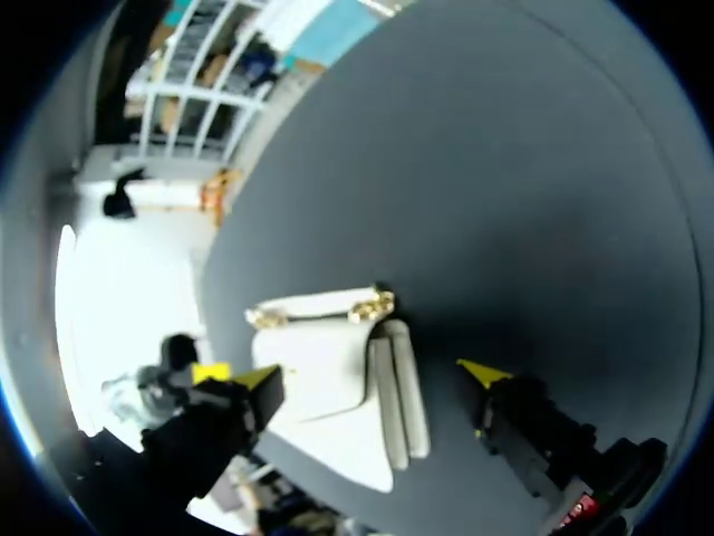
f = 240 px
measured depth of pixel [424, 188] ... 0.161 m
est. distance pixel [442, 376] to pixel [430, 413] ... 0.037 m
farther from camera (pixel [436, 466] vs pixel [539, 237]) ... pixel [436, 466]
